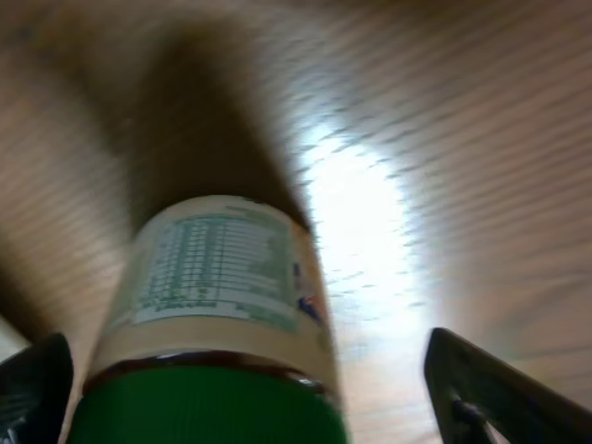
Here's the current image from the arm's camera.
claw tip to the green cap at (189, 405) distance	2 cm
